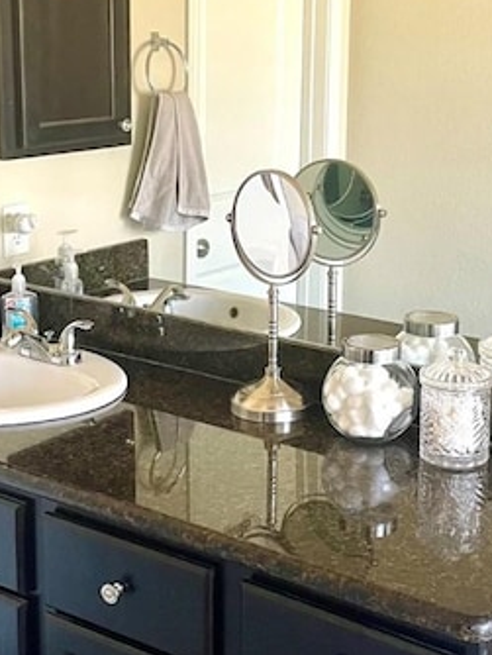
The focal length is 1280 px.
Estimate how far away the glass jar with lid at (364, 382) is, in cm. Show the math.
Endpoints: (369, 334), (370, 444)
Physical size ≈ 17.2 cm
Apparent size = √((370 - 369)² + (444 - 334)²) = 110 px
Distance = focal length × physical size / apparent size = 1280 × 17.2 / 110 = 200.1 cm
